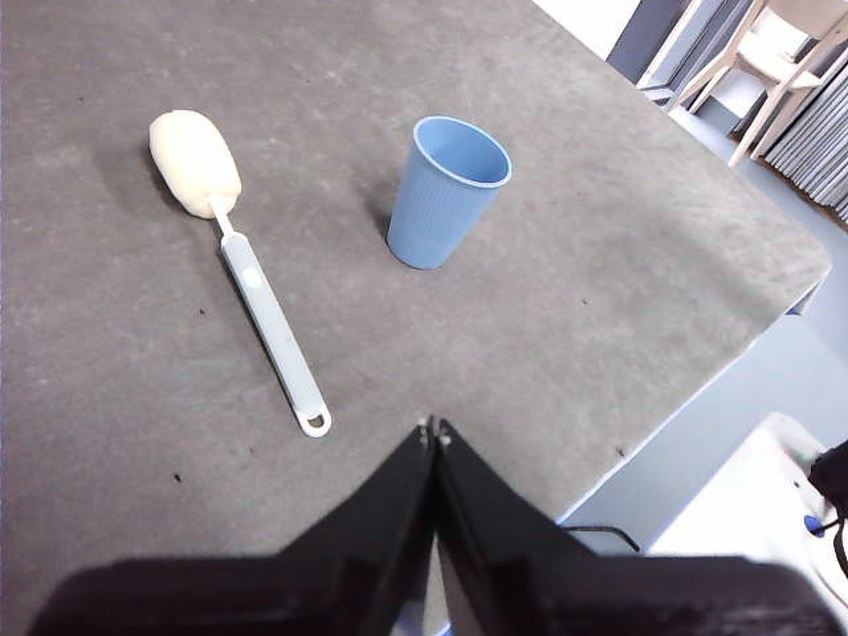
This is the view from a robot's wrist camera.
If a waterline drawn on the image rose steadily from its bottom edge, which of the handle or the cup would it reach first?
the handle
The handle lands on which side, right or left, if the image is flipped top-to-bottom?
left
If the cup tows the handle behind it, which way is the pair heading in the image, right or left?
right
